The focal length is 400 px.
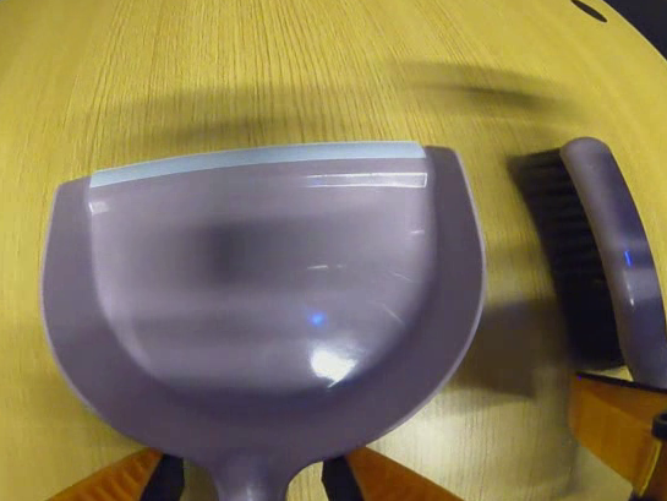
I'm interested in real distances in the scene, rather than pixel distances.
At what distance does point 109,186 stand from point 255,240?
0.233 feet

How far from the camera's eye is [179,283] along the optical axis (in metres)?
0.151

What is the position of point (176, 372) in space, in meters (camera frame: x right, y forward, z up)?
(-0.062, 0.140, -0.055)

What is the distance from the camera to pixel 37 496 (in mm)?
127

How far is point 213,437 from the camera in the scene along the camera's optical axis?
0.387ft

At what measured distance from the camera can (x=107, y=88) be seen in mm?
202

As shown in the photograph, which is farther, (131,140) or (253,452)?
(131,140)

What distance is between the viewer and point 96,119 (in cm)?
19.5

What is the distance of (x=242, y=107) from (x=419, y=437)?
21.7cm

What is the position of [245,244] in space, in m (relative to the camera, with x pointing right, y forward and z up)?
(-0.036, 0.158, 0.003)

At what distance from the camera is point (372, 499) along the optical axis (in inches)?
3.63

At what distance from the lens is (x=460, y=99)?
0.734 ft

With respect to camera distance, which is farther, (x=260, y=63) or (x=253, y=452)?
(x=260, y=63)

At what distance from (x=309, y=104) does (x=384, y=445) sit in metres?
0.205

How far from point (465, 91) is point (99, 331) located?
0.843 feet

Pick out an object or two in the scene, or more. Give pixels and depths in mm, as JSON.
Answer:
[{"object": "lilac dustpan", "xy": [261, 288], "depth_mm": 156}, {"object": "round yellow wood-grain desktop", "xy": [224, 42], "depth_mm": 220}]

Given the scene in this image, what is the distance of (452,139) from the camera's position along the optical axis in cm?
21.3
